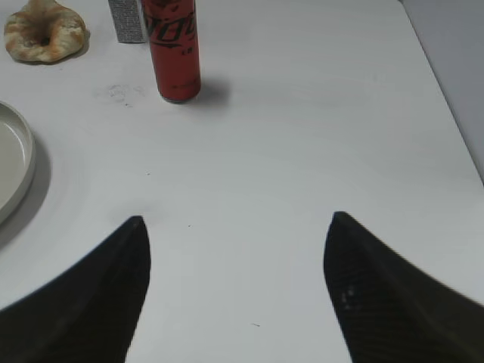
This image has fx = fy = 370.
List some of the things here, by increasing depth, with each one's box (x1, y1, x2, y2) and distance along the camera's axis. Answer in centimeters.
red soda can: [142, 0, 201, 103]; 38.5 cm
white plate: [0, 102, 36, 223]; 40.3 cm
gray box: [108, 0, 147, 43]; 50.3 cm
bagel: [4, 0, 85, 63]; 51.3 cm

